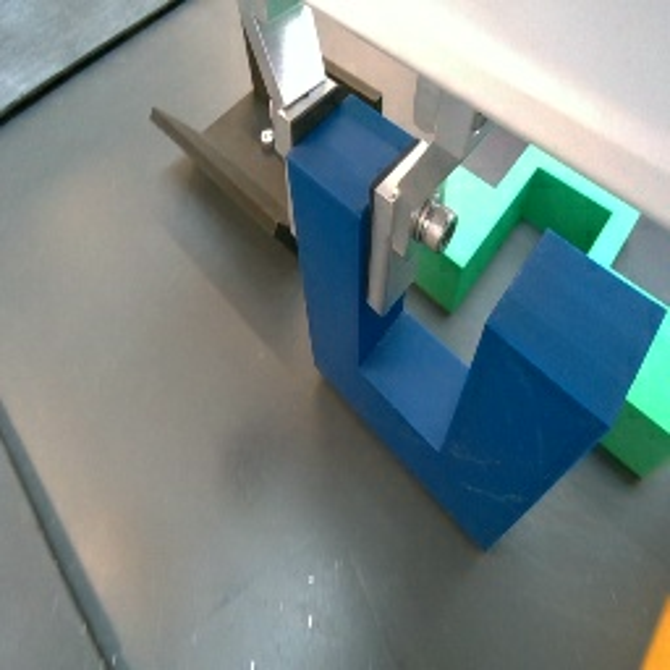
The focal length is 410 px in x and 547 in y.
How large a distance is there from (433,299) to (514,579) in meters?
0.110

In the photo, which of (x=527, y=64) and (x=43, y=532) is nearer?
(x=527, y=64)

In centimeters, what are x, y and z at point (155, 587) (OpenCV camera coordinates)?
(-7.5, 8.3, 17.7)

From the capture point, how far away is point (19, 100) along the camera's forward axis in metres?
0.333

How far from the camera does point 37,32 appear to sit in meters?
0.336

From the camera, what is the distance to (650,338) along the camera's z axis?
0.093 metres

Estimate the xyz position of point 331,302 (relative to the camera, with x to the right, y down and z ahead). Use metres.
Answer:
(0.001, -0.009, 0.156)

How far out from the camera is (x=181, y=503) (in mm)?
191

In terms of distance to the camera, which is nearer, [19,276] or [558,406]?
[558,406]

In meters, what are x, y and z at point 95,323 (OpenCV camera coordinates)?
(-0.136, -0.005, 0.239)

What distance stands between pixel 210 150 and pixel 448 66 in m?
0.218

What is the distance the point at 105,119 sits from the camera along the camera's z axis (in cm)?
32.1

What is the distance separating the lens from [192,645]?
0.166 meters

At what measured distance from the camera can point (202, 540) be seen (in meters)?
0.183

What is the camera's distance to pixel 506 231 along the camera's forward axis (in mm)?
234

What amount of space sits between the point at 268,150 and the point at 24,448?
19.4cm

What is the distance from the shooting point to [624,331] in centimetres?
9.4

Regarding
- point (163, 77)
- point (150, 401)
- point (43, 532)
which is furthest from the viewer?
point (163, 77)

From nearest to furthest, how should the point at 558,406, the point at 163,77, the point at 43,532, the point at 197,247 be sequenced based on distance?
the point at 558,406
the point at 43,532
the point at 197,247
the point at 163,77

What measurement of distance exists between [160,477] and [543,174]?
0.765 feet

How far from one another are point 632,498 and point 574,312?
123 mm

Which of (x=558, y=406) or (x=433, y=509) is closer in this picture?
(x=558, y=406)

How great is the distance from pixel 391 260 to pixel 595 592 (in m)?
0.136
